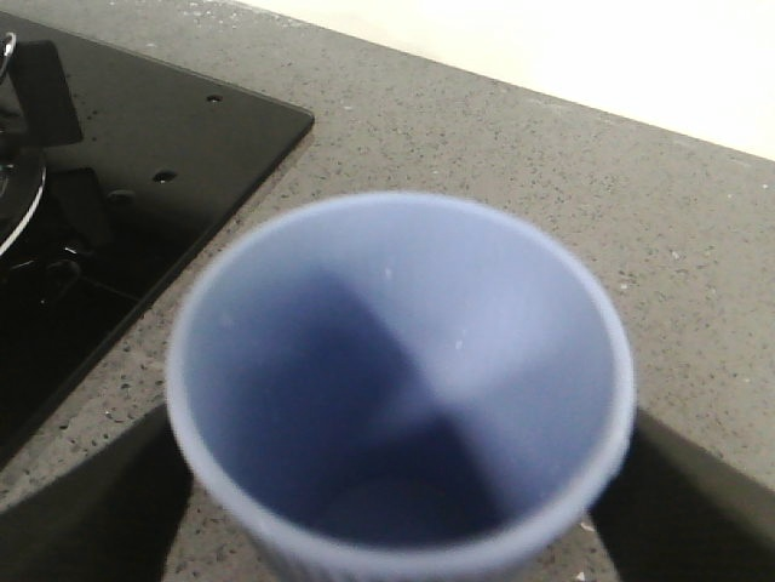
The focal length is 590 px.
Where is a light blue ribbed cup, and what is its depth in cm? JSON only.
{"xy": [402, 388], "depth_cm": 15.1}
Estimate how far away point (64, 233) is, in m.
0.258
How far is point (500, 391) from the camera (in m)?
0.131
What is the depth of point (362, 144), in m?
0.334
